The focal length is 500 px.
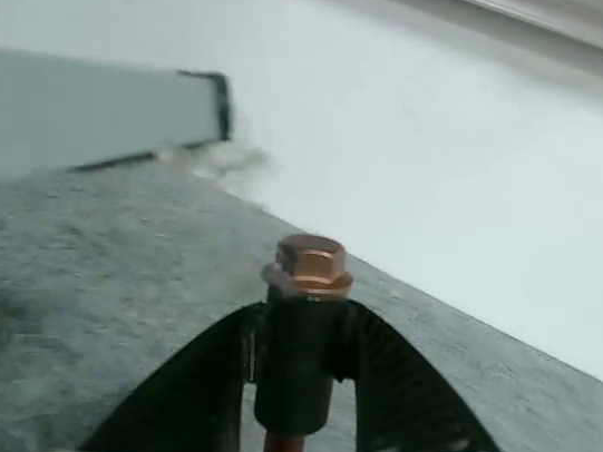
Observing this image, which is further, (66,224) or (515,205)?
(515,205)

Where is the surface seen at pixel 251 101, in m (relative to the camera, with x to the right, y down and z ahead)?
(-0.047, -0.117, 0.474)

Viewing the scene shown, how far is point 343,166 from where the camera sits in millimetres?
451

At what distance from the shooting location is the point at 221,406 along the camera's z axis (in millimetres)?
91

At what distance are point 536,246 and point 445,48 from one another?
17.5cm

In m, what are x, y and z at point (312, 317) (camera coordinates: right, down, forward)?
(0.003, 0.021, 0.117)

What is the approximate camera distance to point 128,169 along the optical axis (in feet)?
1.579

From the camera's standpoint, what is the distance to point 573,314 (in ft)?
1.315

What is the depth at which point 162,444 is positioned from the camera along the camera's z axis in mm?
80

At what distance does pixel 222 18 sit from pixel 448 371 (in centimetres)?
36.1

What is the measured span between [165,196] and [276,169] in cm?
10.4

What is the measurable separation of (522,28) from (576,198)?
13.5 centimetres

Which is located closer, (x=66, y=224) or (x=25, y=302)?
(x=25, y=302)

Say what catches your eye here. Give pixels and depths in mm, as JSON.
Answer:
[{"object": "copper bolt", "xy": [312, 266], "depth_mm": 116}, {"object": "black sleeve", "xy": [294, 369], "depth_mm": 120}]

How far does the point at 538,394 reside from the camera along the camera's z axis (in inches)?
14.13

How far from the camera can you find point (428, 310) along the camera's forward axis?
1.373ft

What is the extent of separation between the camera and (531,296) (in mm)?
411

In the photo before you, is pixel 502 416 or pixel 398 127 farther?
pixel 398 127
